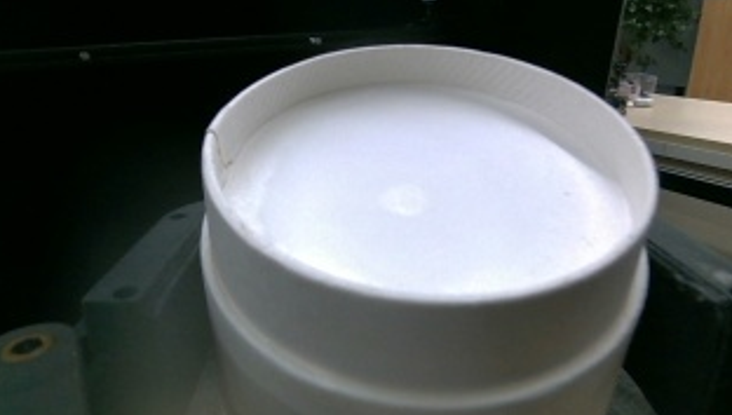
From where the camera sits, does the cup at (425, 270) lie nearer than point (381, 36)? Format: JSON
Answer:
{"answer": true}
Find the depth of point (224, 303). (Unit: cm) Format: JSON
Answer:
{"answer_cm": 6.9}
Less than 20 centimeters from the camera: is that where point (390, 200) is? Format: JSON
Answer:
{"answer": true}
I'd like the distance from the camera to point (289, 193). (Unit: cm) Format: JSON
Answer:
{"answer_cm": 7.8}
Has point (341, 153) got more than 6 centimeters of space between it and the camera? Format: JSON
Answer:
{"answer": true}
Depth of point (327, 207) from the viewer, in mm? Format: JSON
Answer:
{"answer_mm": 76}
